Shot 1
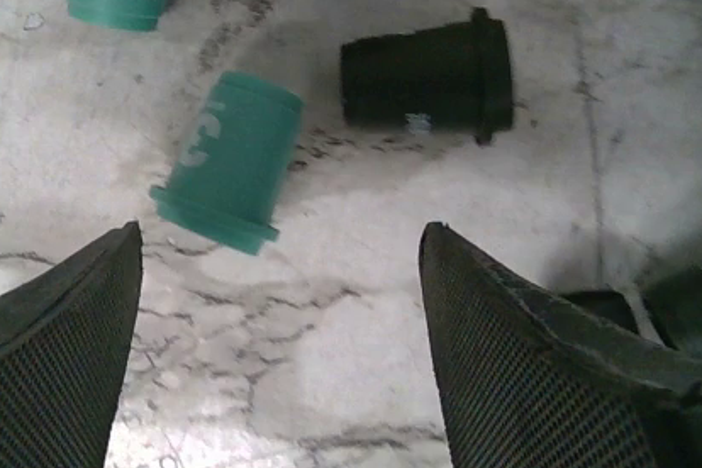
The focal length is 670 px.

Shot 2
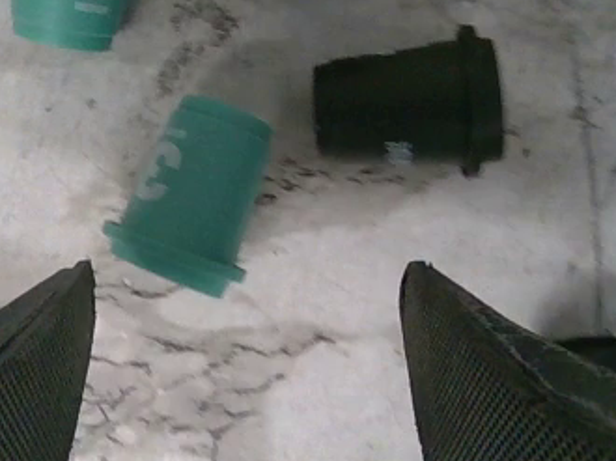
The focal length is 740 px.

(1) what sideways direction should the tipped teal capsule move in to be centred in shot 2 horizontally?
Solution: Right.
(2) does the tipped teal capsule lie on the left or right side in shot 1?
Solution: Left.
